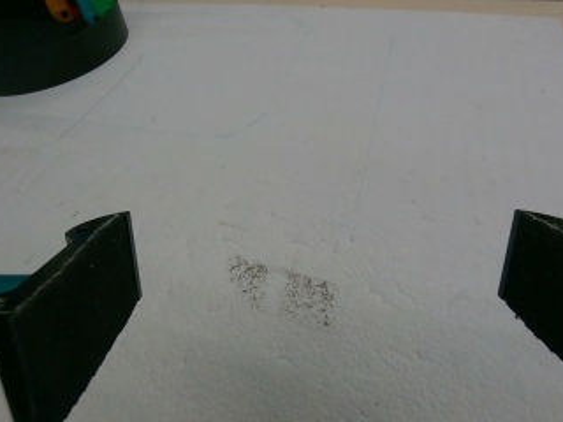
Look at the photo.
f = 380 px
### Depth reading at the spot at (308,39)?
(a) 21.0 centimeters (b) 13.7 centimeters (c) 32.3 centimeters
c

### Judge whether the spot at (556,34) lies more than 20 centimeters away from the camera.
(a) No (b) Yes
b

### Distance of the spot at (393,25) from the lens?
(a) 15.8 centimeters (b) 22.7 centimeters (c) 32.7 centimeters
c

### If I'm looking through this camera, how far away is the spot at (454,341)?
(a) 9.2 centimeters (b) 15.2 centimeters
b

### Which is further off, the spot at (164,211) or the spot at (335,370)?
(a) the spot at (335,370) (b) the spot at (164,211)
b

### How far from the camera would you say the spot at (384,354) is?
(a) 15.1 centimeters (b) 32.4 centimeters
a

